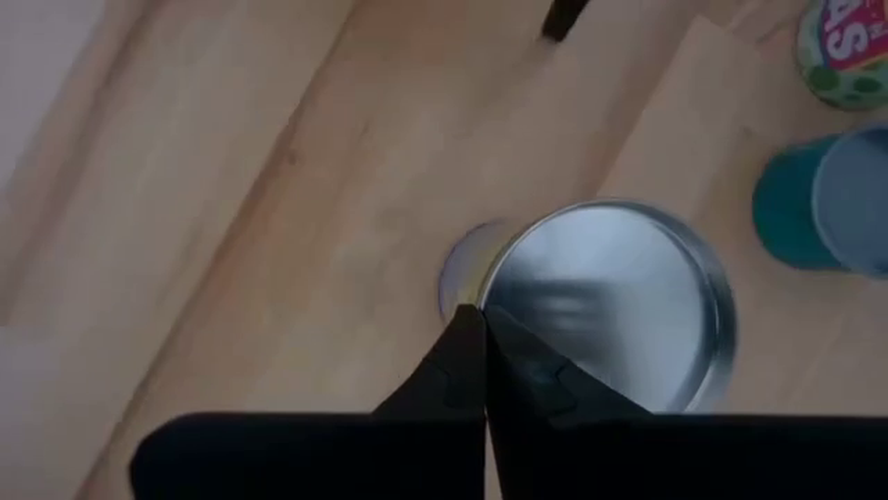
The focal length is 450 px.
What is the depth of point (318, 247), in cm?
20.1
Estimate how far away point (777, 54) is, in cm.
21.4
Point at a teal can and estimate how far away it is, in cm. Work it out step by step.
Location: (822, 188)
Edges: (820, 139), (820, 268)
Span in the image = 268 − 139 = 129 px
Real span ≈ 5.6 cm
Depth = focal length × real span / span in the image = 450 × 5.6 / 129 = 19.5 cm
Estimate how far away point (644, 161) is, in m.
0.211
